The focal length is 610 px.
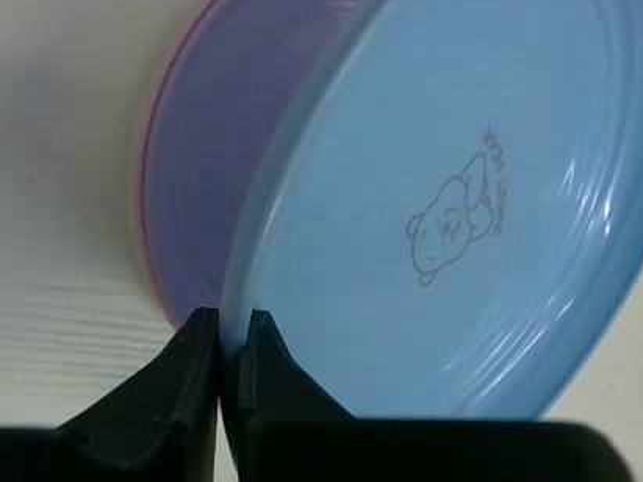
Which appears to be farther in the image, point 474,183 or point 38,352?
point 38,352

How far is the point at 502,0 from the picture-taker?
0.162 metres

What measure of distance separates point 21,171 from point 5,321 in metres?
0.059

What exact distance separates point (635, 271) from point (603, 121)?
6.6 centimetres

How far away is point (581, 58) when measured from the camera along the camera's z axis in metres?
0.198

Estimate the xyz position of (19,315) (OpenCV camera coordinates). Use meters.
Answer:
(-0.119, 0.029, 0.229)

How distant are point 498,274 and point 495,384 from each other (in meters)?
0.047

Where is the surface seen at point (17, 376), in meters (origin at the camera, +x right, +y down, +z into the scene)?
(-0.122, 0.055, 0.234)

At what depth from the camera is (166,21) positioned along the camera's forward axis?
23.8cm

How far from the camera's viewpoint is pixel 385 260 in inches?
7.21

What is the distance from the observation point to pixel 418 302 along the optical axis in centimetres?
20.3

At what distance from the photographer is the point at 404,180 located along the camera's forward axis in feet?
0.571

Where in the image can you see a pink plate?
(152, 169)

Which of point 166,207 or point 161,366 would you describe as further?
point 166,207

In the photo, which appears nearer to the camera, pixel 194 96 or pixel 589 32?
pixel 589 32

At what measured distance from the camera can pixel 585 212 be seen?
0.789ft

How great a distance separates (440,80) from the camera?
16.4cm

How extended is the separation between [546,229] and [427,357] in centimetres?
6.5
